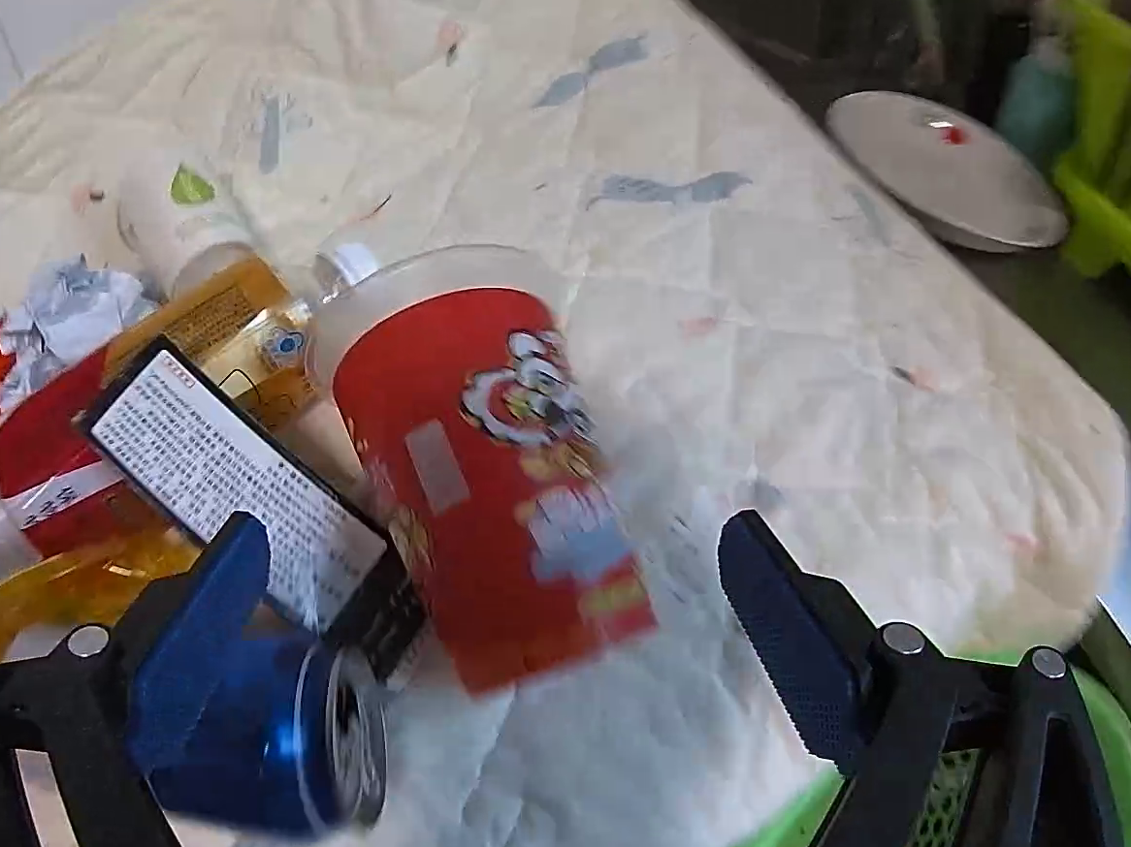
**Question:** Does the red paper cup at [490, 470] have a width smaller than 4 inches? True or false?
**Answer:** True.

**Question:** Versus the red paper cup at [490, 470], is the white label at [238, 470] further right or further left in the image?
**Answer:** left

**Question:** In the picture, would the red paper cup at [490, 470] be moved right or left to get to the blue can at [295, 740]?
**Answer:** left

